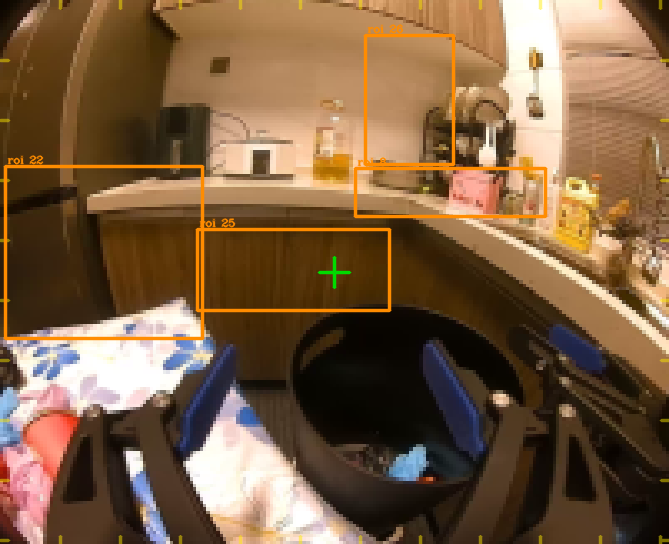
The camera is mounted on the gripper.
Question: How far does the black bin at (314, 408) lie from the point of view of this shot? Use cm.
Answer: Close to 30.5 cm.

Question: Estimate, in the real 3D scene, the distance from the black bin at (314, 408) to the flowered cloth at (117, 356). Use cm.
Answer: 27.9 cm

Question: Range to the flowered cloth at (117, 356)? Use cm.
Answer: Looks like 25.4 cm.

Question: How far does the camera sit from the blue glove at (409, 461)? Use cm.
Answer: 28.7 cm or so.

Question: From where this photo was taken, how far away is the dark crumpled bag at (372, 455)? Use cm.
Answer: 33.4 cm or so.

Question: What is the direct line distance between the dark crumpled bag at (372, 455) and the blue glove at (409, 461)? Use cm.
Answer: They're about 6.7 cm apart.

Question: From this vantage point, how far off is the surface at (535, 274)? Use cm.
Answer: I'd estimate 30.8 cm.

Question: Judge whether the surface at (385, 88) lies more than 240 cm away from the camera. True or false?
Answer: false

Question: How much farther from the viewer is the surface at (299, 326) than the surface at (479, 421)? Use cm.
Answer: Around 78.2 cm, I think.

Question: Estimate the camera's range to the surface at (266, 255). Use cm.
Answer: Close to 72.2 cm.

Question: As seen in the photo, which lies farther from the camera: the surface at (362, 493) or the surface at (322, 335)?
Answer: The surface at (322, 335), it's more distant.

